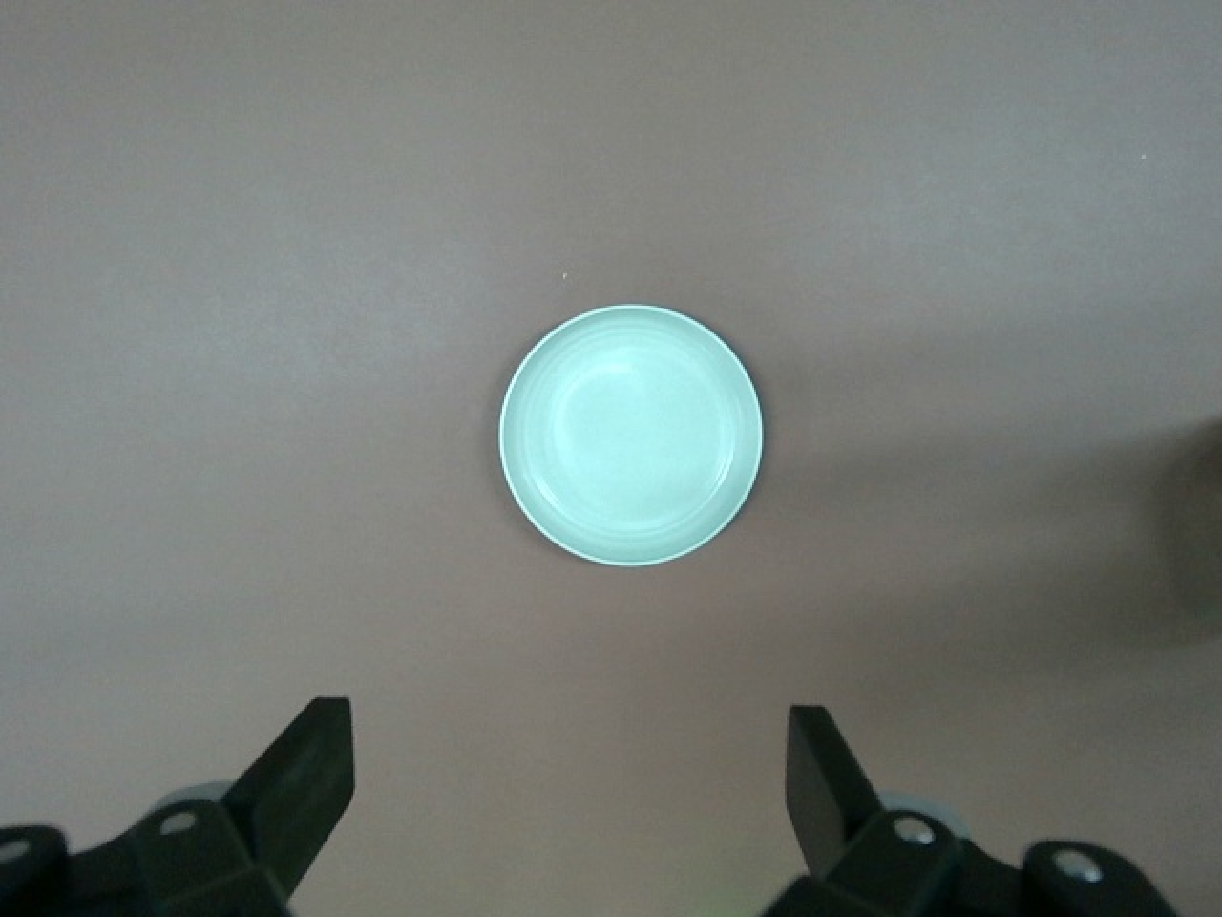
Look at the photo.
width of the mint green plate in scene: 0.185 m
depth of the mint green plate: 0.542 m
